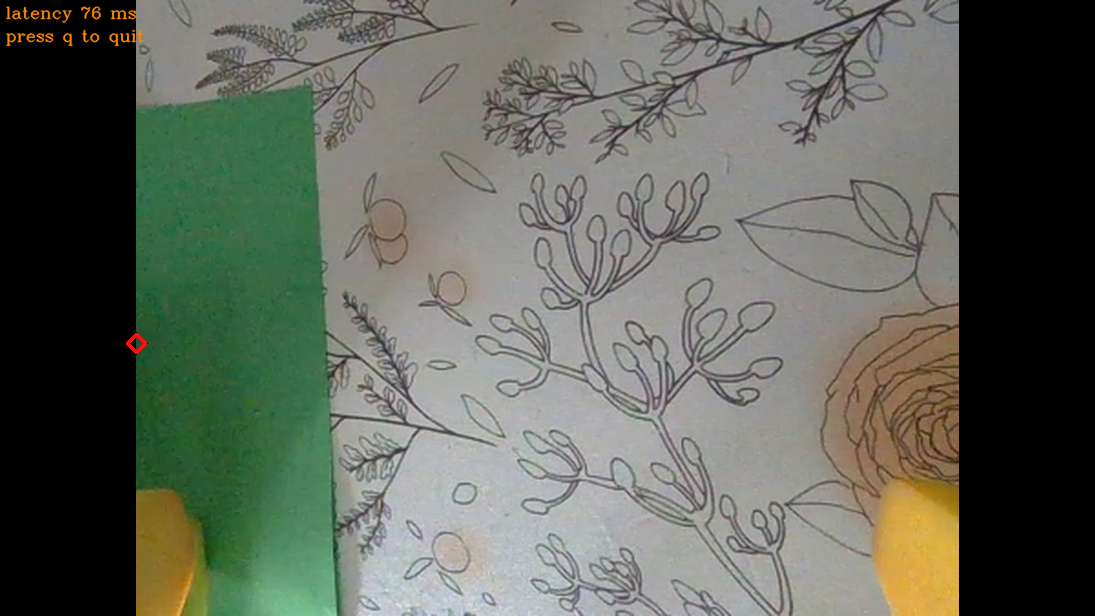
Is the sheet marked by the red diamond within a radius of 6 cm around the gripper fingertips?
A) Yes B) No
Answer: B)
